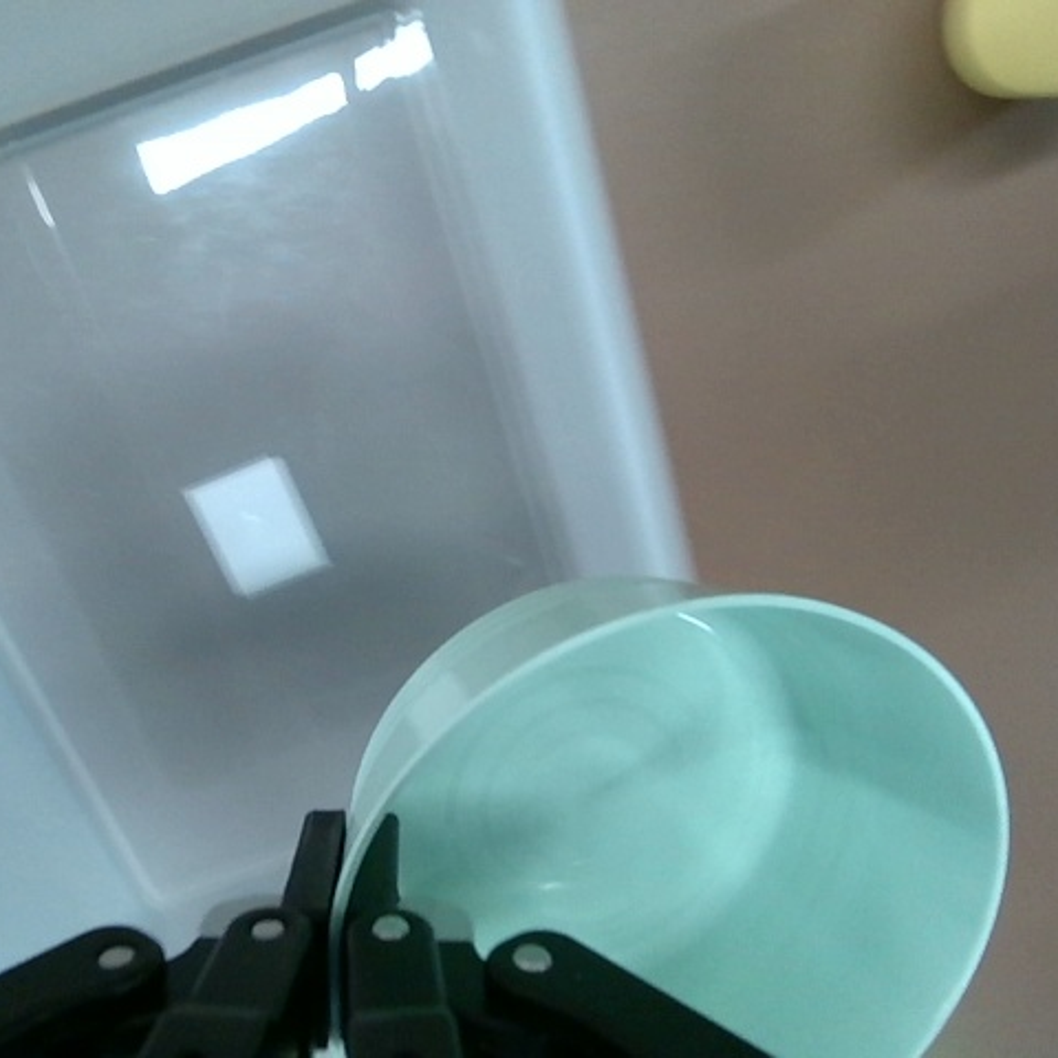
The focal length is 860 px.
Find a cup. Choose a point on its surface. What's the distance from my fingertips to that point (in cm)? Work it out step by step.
Where the fingertips would meet: at (350, 861), depth: about 16.4 cm
Cup: at (737, 792), depth: about 19.6 cm
Ahead = object depth - fingertip depth = 19.6 - 16.4 = 3.2 cm
Right of the fingertips: about 8.7 cm
Down from the fingertips: about -0.4 cm
Straight-line distance = sqrt(ahead^2 + right^2 + down^2) = sqrt(3.2^2 + 8.7^2 + (-0.4)^2) = 9.3 cm
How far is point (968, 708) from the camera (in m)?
0.149
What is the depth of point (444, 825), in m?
0.191
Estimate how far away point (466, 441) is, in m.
0.318
